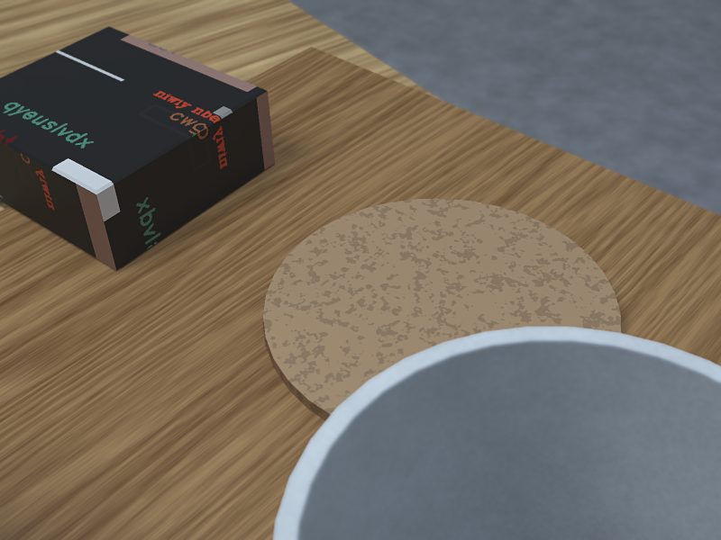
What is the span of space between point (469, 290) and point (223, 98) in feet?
0.345

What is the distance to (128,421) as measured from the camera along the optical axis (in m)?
0.240

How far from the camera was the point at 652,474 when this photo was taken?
147 millimetres

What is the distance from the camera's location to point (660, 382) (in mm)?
139

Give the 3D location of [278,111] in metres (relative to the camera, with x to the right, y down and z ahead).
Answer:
(-0.032, -0.062, 0.356)

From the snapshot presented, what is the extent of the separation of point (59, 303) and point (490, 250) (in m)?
0.131

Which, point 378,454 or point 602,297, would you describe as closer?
point 378,454

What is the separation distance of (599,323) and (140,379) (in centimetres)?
12.8

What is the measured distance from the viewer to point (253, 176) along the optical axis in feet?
1.054

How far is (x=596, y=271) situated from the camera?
275 millimetres

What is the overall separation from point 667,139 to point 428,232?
5.216ft

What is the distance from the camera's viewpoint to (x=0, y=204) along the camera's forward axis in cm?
31.9

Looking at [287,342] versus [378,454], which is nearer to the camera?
[378,454]

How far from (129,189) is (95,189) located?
1.2 centimetres

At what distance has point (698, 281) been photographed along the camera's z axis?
0.906 ft

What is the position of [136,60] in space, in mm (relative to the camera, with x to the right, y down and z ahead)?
(-79, -74, 325)

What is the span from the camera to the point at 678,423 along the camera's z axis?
0.140m

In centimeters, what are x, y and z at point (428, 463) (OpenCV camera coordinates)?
(1.1, 3.1, 14.7)

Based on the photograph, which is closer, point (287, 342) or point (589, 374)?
point (589, 374)

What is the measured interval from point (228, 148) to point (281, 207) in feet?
0.086

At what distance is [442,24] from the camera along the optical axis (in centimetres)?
214.2
